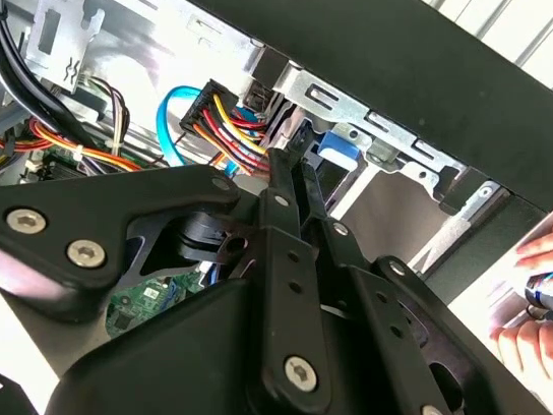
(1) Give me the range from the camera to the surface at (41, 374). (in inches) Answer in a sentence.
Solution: Looking through the camera, the surface at (41, 374) is about 2.4 inches away.
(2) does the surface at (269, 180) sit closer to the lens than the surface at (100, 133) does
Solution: yes
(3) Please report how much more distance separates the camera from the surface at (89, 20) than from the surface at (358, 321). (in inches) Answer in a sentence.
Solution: The front-to-back separation from the surface at (358, 321) back to the surface at (89, 20) is 5.5 inches.
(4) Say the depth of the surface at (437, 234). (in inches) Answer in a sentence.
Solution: The camera is separated from the surface at (437, 234) by 7.0 inches.
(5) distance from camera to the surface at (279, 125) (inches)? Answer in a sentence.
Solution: The surface at (279, 125) appears at a camera distance of 7.7 inches.
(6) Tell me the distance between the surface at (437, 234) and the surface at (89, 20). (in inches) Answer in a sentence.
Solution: In the real scene, the surface at (437, 234) and the surface at (89, 20) are separated by 8.9 inches, point to point.
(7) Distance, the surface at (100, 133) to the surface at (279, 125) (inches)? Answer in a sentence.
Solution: The straight-line distance between the surface at (100, 133) and the surface at (279, 125) is 7.6 inches.
